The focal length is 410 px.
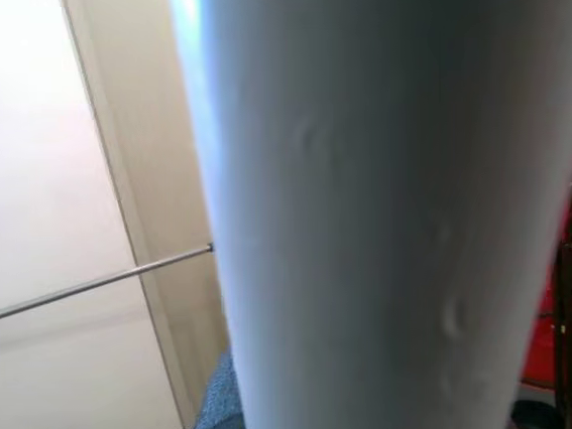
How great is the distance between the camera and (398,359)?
0.243 ft

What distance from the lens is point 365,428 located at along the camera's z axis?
0.080 meters

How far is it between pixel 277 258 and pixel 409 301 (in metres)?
0.024

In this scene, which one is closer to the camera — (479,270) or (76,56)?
(479,270)

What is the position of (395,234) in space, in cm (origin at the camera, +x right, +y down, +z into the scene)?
(1.8, 0.3, 6.6)

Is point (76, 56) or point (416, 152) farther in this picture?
point (76, 56)

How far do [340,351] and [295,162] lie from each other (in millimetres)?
36

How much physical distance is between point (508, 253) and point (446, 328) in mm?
17

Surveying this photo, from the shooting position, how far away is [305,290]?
7.4 centimetres

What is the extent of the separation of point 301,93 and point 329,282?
0.108 feet

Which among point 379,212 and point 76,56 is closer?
point 379,212

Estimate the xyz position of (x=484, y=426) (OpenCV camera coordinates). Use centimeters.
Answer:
(4.2, 4.5, 8.5)

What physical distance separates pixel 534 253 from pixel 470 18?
44 millimetres

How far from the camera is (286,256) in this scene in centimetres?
7.3

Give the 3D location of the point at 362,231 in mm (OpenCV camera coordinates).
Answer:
(13, 3, 67)

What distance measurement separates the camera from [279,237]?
0.235ft

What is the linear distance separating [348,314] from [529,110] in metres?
0.044

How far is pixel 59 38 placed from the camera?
89.2cm

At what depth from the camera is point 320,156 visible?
6.3cm

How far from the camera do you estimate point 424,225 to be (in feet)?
0.213

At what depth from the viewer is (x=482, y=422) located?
85 millimetres
